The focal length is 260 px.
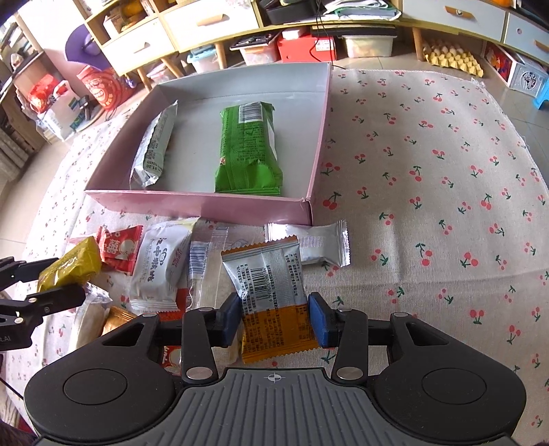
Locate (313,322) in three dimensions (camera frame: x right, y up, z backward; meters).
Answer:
(0.017, -0.039, -0.112)

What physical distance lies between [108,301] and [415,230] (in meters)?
0.279

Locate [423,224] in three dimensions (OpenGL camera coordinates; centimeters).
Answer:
(11.9, 0.9, -18.2)

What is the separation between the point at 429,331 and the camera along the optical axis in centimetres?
7.0

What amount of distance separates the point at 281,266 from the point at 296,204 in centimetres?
5.8

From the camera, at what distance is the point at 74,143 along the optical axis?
406 mm

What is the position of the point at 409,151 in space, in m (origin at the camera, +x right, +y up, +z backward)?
(0.130, 0.083, -0.215)

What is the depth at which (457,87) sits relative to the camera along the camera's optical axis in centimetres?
23.4

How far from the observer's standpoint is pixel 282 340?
122mm

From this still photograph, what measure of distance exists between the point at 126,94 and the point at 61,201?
3.989 feet

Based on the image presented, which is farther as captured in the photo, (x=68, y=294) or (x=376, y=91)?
(x=376, y=91)

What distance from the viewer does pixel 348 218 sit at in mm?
200

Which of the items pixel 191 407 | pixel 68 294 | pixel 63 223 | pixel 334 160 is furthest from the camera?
pixel 63 223

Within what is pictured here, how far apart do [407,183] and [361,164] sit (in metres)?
0.046

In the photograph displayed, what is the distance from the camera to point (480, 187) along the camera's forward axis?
18.0cm

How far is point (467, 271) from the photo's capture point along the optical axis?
6.16 inches

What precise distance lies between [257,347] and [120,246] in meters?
0.173

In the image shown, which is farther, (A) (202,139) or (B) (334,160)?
(A) (202,139)

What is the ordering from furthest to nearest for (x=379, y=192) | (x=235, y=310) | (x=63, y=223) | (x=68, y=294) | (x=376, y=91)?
1. (x=63, y=223)
2. (x=376, y=91)
3. (x=379, y=192)
4. (x=68, y=294)
5. (x=235, y=310)

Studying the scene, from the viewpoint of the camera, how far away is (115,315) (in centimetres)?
19.8

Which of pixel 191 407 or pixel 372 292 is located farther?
pixel 372 292

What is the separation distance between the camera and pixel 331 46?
0.788 meters

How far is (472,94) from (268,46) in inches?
35.68
